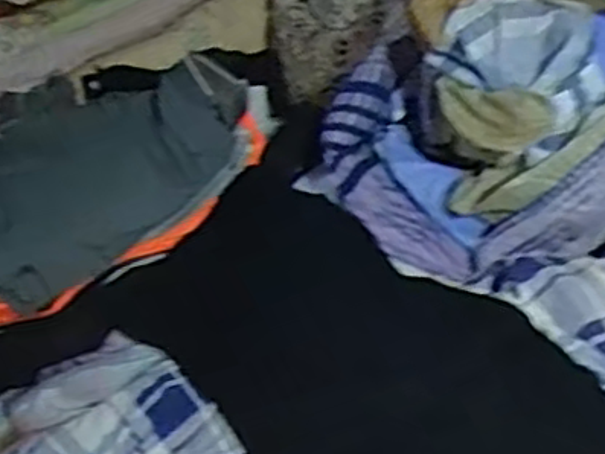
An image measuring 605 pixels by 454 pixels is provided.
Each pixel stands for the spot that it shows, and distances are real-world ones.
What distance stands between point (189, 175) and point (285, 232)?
0.422 feet

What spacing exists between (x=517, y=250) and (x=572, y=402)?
20.6 centimetres

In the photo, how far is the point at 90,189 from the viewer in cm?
104.8

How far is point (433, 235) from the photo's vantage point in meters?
0.911

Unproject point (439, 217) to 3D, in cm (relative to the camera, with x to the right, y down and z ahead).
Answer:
(14.1, -1.0, 93.7)

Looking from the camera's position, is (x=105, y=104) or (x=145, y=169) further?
(x=105, y=104)

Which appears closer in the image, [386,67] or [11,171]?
[386,67]

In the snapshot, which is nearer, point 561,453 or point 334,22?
point 561,453

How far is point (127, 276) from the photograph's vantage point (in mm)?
1028

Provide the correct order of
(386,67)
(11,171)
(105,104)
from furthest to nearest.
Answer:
(105,104), (11,171), (386,67)

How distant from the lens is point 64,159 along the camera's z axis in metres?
1.106

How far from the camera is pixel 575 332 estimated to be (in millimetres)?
771

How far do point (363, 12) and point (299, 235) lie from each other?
12.86 inches

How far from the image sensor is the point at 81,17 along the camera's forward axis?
1195mm

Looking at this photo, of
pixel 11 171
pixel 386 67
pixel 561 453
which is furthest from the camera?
pixel 11 171

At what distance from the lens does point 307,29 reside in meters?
1.183

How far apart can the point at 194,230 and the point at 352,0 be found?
35.7cm

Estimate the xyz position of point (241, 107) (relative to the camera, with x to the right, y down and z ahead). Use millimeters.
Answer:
(-74, -145, 1093)

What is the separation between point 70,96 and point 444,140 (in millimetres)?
520

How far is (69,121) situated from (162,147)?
0.205 meters

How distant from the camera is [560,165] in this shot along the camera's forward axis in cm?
83.6

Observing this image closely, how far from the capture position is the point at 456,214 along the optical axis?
929 mm

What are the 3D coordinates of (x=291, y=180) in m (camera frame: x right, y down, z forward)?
(-0.012, -0.051, 0.993)
